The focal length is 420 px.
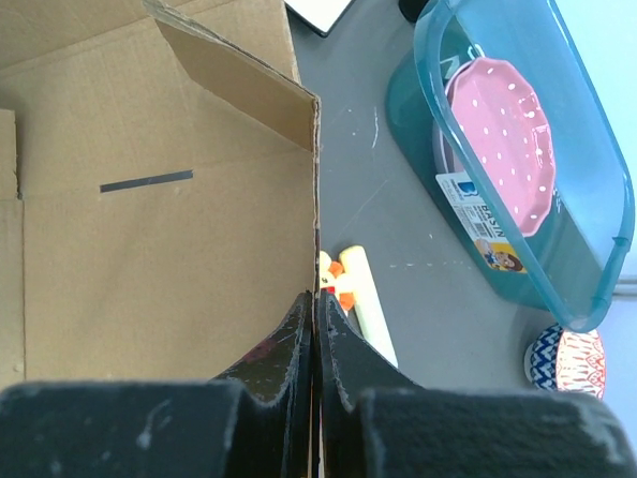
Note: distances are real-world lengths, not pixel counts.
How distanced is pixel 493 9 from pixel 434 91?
19.6cm

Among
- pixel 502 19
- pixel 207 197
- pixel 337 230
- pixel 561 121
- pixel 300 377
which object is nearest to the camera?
pixel 300 377

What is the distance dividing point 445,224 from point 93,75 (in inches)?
13.39

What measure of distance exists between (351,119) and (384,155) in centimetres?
4.8

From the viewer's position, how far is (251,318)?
0.173m

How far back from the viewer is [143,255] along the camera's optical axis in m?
0.193

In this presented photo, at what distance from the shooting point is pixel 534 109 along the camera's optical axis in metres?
0.488

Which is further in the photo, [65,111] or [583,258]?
[583,258]

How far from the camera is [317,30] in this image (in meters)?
0.331

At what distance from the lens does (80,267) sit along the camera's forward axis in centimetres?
20.7

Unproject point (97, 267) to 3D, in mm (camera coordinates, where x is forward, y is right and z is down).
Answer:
(203, -106, 14)

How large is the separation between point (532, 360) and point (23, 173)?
0.497m

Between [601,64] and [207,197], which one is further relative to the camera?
[601,64]

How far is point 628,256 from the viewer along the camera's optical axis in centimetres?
62.5

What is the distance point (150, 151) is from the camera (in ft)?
0.631

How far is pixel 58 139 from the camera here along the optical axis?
21.2 centimetres

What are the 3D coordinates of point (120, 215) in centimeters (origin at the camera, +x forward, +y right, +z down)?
(19.9, -9.3, -1.1)

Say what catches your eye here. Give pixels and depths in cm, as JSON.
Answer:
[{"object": "teal tub", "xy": [586, 197], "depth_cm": 53.9}]
